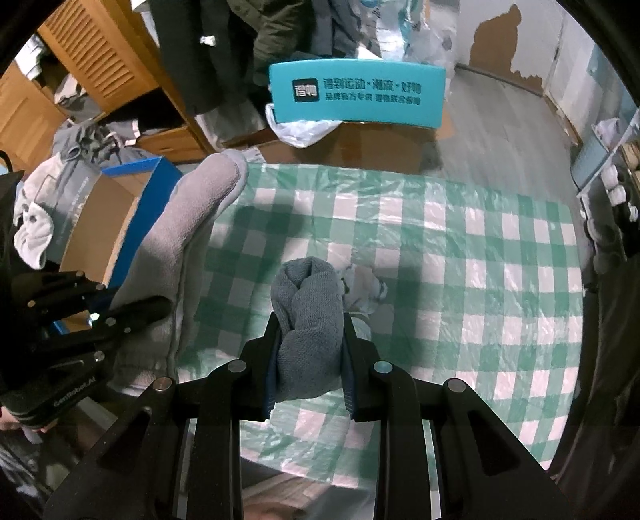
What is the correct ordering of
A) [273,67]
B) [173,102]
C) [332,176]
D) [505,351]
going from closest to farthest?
1. [505,351]
2. [332,176]
3. [273,67]
4. [173,102]

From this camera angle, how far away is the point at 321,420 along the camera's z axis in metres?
0.233

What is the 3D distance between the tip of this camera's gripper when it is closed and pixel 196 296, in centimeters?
10.4

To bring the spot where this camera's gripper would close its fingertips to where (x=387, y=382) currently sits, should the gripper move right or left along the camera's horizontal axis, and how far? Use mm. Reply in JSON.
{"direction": "right", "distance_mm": 23}

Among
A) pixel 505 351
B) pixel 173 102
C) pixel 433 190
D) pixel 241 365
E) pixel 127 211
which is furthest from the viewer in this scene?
pixel 173 102

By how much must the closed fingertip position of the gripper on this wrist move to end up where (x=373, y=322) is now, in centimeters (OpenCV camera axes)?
(7.2, 3.7, 14.2)

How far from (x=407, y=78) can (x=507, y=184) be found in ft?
2.043

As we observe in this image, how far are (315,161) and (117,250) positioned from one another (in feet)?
1.700

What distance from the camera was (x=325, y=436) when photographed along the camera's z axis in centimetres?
22.2

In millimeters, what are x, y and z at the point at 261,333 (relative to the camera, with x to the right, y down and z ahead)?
(-59, 91, 286)

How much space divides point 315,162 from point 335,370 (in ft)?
1.968

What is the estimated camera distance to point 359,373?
0.076 meters

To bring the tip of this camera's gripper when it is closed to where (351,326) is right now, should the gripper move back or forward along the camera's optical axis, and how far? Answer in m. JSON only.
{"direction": "back", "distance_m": 0.026}

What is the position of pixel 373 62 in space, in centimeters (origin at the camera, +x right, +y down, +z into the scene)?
(11.4, -35.4, 33.1)

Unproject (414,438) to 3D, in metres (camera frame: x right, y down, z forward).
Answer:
(0.026, 0.045, 0.045)

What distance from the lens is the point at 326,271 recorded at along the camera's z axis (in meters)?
0.110

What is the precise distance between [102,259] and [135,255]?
1.295 feet

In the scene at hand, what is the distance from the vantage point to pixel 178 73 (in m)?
0.418

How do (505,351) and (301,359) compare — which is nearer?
(301,359)

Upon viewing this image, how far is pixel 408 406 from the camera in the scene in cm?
5.7

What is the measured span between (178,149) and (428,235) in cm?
99.2

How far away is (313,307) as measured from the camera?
0.315ft

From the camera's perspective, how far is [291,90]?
0.407 m

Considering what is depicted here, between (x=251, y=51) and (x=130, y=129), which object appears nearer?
(x=251, y=51)

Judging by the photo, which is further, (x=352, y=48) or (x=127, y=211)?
(x=127, y=211)

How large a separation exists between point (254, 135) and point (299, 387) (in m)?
0.836

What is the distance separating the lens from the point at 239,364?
0.252ft
